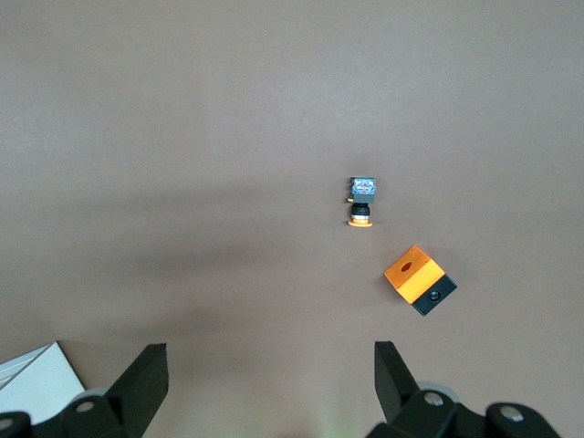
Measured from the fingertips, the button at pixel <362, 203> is forty-two centimetres away.
